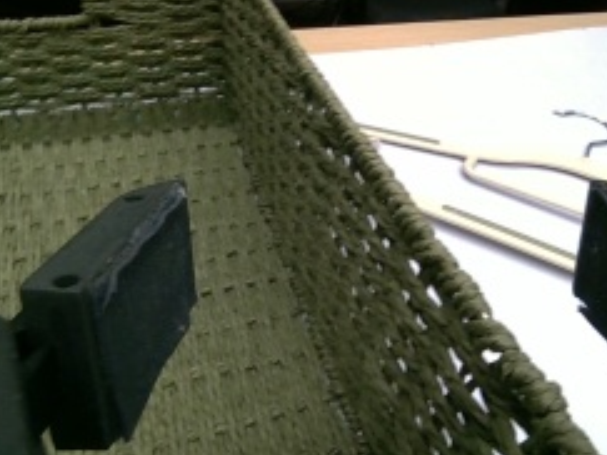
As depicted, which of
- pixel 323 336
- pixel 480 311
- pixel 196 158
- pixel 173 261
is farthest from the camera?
pixel 196 158

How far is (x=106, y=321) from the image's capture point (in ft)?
0.248

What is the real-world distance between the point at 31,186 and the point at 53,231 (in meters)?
0.044

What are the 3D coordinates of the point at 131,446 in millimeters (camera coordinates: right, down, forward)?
(-66, 84, 216)

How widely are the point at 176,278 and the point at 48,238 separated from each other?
225 millimetres

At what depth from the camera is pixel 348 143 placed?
18.4 centimetres

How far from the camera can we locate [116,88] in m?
0.387

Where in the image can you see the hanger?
[498, 183]

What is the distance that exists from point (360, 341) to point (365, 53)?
1.199 ft

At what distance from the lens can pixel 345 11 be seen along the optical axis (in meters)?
1.222

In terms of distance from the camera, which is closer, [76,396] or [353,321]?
[76,396]

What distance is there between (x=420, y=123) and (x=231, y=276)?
8.37 inches

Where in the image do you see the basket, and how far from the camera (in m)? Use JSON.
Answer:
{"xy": [348, 241], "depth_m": 0.197}

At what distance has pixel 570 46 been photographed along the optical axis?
0.553 metres

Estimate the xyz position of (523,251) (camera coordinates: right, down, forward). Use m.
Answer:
(0.131, 0.014, 0.313)

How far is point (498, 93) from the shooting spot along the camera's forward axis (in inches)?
18.17

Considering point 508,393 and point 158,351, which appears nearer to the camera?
point 158,351

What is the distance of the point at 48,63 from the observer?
36.3cm

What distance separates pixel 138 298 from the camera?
0.281ft
